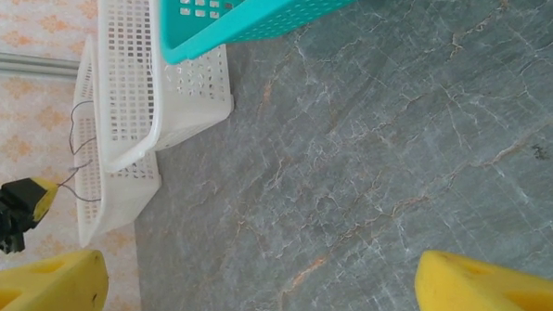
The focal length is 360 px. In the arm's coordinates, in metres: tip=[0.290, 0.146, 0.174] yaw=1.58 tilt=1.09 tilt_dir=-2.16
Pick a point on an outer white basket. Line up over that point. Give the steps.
Outer white basket: at (156, 105)
Spot straight below the gripper: (533, 213)
Error right in the image ≈ -0.247 m
Error up in the image ≈ 0.074 m
Image right, in the arm's axes = (cos(yaw), sin(yaw)) = (cos(1.58), sin(1.58)) = (-0.009, 1.000)
Image up, in the arm's axes = (-sin(yaw), cos(yaw)) = (-1.000, -0.009)
Move = error right × image right + error up × image up = -0.247 × (-0.009, 1.000) + 0.074 × (-1.000, -0.009) = (-0.072, -0.248) m
Target = tip + move = (0.290, 0.146) + (-0.072, -0.248) = (0.218, -0.102) m
Length of the move = √((-0.072)² + (-0.248)²) = 0.258 m
Lined up before the move (within 0.02 m)? 0.258 ≥ 0.02, so no
